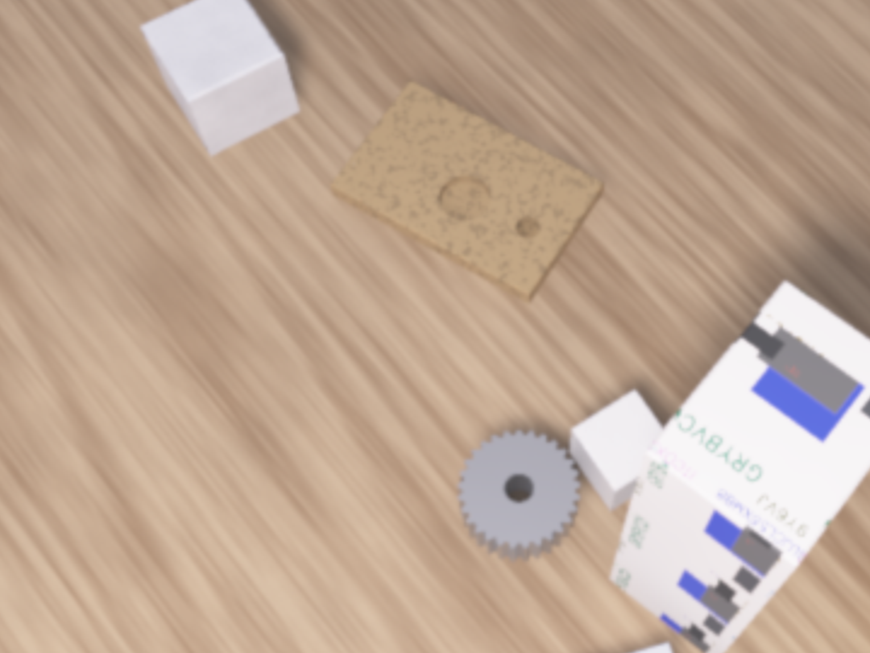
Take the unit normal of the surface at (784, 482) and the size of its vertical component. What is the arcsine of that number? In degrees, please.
90

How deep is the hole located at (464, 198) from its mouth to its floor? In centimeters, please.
0.5

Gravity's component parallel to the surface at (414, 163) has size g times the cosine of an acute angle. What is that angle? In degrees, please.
90

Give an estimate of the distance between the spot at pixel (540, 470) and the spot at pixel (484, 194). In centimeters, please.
11.8

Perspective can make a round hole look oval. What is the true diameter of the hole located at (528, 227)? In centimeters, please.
0.9

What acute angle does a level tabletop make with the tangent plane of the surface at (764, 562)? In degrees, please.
90

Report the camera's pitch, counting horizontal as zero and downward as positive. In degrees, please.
66

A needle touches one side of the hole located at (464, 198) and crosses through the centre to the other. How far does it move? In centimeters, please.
1.9

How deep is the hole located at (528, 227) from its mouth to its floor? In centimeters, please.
0.6

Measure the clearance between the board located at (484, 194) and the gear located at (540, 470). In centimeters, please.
5.6

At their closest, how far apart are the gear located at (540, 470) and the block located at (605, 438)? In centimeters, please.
0.5

